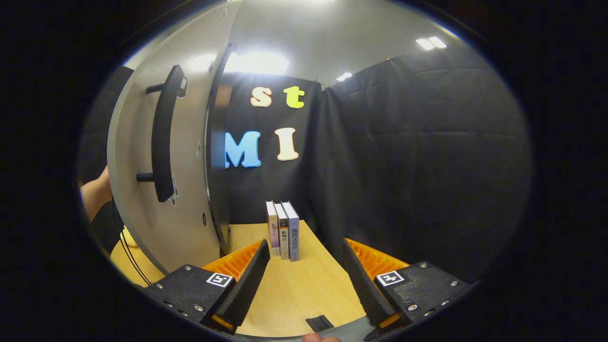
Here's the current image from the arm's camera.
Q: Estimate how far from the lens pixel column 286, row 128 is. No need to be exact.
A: 1107 millimetres
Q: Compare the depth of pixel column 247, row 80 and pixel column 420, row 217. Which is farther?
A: Pixel column 247, row 80
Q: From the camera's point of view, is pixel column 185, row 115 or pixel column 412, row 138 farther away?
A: Pixel column 412, row 138
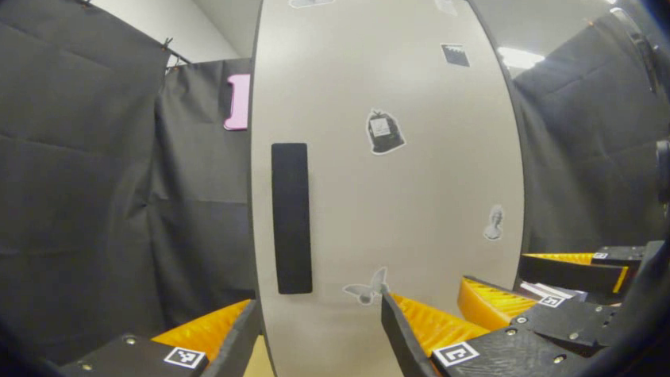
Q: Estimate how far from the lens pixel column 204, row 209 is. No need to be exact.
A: 895 millimetres
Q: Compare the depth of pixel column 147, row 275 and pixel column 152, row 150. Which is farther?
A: Pixel column 152, row 150
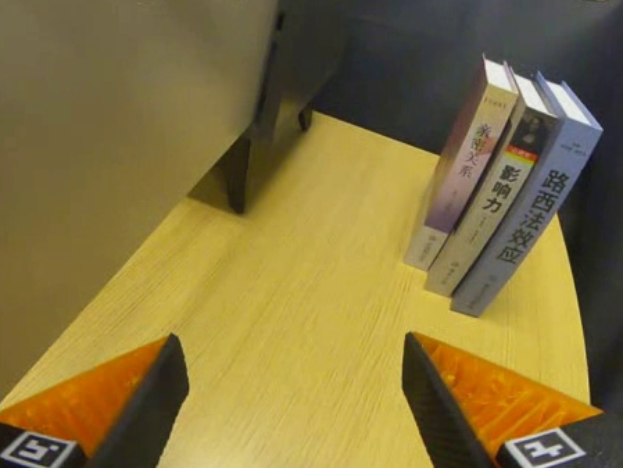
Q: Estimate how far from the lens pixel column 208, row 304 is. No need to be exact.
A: 397 millimetres
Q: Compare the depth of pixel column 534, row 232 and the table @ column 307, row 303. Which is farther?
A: The table @ column 307, row 303
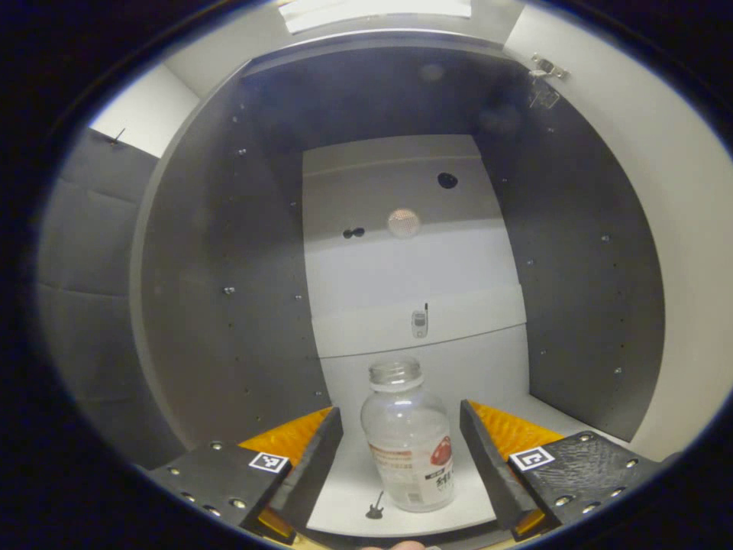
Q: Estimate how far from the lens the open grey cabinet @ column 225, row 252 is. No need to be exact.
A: 192 millimetres
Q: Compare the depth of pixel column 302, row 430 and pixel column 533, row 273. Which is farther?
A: Pixel column 533, row 273
